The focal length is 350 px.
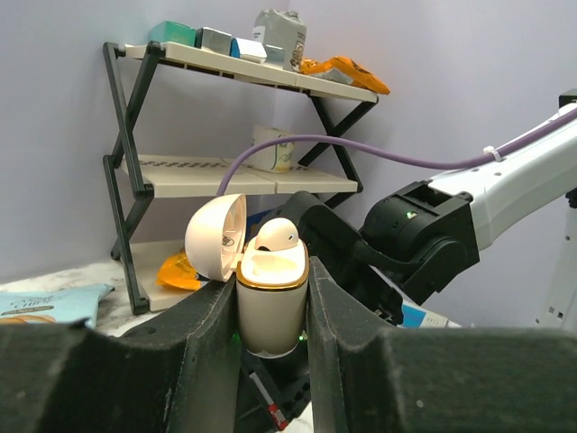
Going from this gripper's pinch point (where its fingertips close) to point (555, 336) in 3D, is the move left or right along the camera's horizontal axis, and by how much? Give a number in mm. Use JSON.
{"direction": "right", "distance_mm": 32}

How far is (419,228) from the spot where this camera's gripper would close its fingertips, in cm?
14.5

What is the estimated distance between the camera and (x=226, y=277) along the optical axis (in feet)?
0.37

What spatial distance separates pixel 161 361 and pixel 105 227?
31.11 inches

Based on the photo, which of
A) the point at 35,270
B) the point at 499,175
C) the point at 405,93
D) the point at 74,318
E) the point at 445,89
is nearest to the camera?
the point at 499,175

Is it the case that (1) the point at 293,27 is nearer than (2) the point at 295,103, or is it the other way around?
(1) the point at 293,27

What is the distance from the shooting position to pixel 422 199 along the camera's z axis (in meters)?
0.29

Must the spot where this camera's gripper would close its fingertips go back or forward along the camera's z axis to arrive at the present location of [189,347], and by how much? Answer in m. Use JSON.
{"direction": "back", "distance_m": 0.081}

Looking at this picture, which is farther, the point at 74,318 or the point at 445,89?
the point at 445,89

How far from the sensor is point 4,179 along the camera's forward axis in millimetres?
587

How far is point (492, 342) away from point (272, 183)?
65.5cm

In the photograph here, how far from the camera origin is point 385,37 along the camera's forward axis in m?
0.81

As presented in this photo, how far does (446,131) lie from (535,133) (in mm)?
492

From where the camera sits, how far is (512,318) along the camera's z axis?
0.74 meters

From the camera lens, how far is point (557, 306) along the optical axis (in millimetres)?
394

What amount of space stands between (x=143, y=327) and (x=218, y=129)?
853mm

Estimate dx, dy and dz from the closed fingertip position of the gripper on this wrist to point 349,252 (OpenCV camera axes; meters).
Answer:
(0.049, 0.004, 0.108)

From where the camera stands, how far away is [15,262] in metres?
0.64

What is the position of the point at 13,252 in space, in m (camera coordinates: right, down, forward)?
(-0.501, 0.057, 0.632)

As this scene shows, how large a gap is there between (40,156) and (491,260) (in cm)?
90.0

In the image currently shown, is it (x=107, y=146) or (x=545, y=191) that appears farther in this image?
(x=107, y=146)

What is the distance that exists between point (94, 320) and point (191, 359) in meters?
0.52

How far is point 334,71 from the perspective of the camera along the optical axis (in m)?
0.70

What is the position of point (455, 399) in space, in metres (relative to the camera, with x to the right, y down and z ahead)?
(0.014, 0.015, 0.030)

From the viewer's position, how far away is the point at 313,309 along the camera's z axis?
93 millimetres

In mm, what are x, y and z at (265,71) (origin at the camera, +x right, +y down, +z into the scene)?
(-42, -247, 582)

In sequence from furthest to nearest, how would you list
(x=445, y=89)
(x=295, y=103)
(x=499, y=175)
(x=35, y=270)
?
(x=295, y=103), (x=445, y=89), (x=35, y=270), (x=499, y=175)
